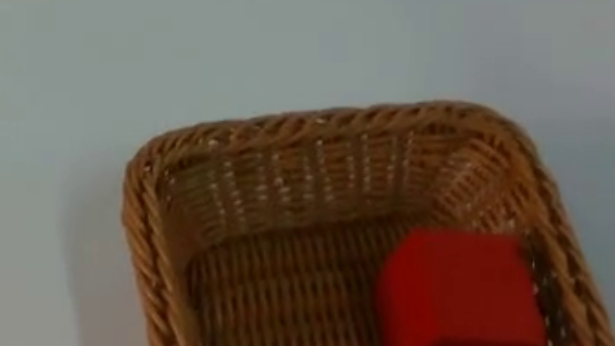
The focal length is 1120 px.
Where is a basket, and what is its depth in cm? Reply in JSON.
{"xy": [264, 222], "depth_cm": 51.7}
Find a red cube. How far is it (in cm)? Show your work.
Pixel: (458, 313)
Edge pixels: (376, 309), (537, 309)
Apparent size = 537 - 376 = 161 px
Physical size ~ 6.8 cm
Distance from the camera = focal length * physical size / apparent size = 1120 * 6.8 / 161 = 47.3 cm
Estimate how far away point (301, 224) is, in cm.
52.3
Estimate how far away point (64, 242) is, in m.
0.523
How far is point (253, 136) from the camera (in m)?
0.488
